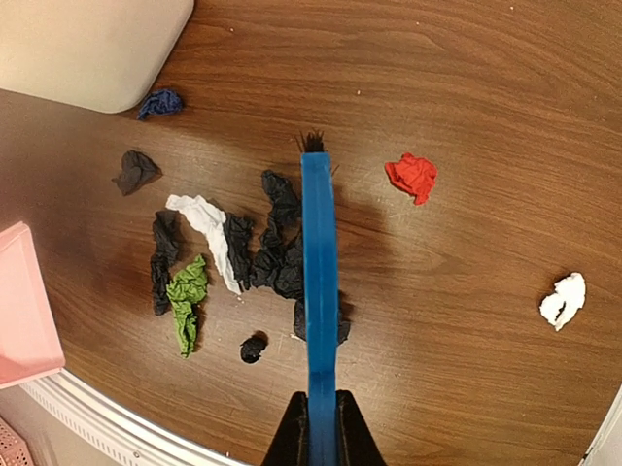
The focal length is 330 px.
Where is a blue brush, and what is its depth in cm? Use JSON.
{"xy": [318, 198], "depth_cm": 8.2}
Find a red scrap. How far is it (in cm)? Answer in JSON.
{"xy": [413, 174], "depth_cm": 23.2}
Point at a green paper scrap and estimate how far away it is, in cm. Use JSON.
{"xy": [187, 290], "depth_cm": 29.0}
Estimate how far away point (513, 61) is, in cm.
23.6
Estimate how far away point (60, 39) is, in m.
0.166
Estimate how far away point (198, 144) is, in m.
0.296
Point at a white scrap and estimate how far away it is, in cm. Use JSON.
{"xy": [569, 293], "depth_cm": 22.6}
